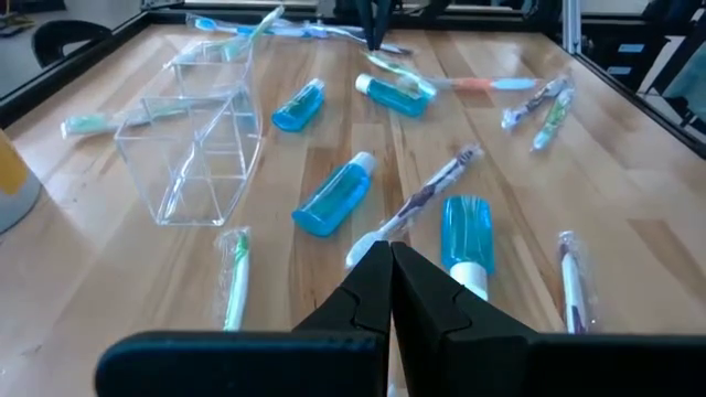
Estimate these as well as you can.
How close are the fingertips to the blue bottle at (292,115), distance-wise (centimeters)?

The distance from the fingertips to the blue bottle at (292,115) is 30.9 cm.

